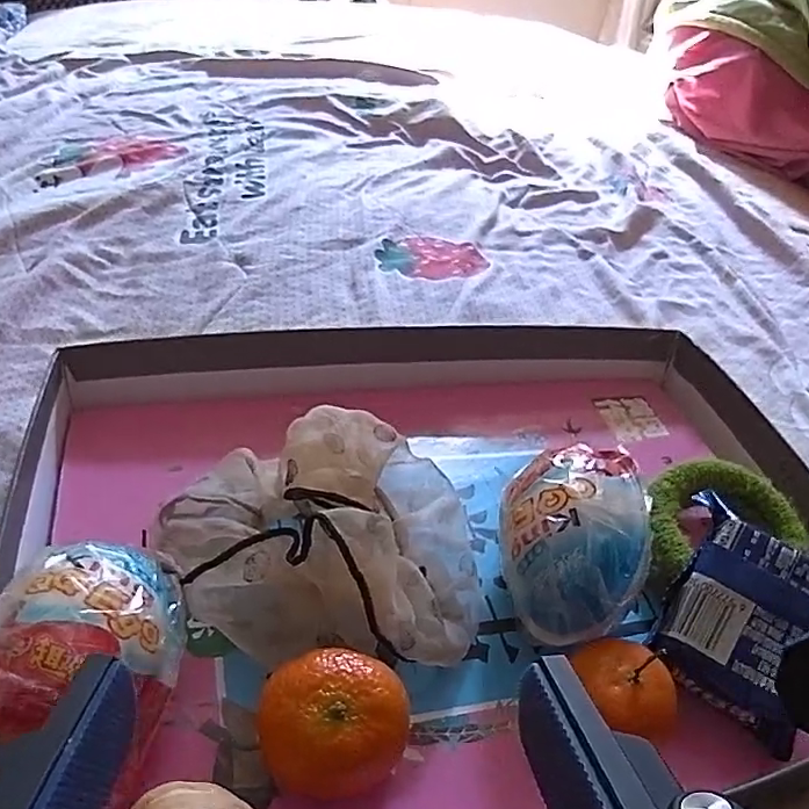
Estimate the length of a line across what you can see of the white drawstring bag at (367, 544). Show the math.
True span ~ 8.8 cm
Opposite edges: (210, 627), (458, 497)
Span in pixels = sqrt((458 - 210)**2 + (627 - 497)**2) = 280 px
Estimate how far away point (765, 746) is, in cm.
18.6
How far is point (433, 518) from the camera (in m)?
0.219
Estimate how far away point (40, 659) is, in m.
0.154
